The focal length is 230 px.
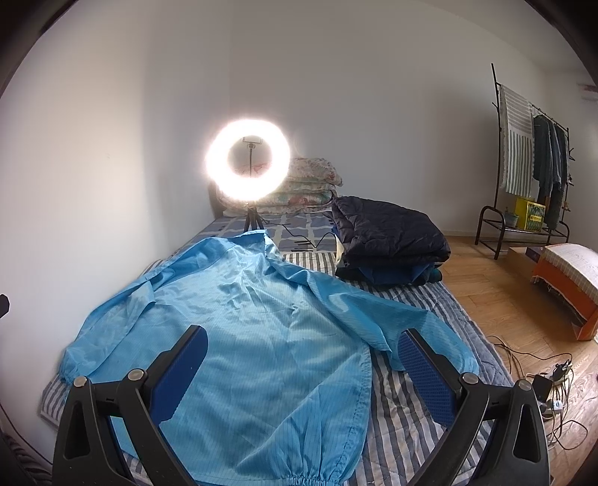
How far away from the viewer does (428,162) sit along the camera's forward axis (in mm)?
1633

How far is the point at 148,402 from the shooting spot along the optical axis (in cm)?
5.5

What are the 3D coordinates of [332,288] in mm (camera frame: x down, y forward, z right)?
(73, 480, 61)

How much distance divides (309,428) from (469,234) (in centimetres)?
230.2

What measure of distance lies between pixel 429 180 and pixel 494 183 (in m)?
0.768

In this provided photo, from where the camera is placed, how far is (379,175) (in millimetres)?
1732

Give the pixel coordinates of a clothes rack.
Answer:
(498, 149)

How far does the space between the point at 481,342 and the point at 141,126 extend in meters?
1.199

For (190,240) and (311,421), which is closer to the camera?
(311,421)

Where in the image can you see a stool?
[568, 277]

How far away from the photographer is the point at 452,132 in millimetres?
1486

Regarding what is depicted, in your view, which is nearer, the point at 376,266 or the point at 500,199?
the point at 376,266

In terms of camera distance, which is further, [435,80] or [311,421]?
[435,80]

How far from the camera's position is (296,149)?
5.609ft

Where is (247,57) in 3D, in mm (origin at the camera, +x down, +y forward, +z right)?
(-1638, 1398, -460)

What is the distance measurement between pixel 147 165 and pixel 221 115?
3.274ft

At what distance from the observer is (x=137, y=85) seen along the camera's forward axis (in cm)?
55.1

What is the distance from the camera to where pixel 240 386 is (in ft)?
0.986

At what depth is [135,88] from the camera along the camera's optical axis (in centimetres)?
54.2
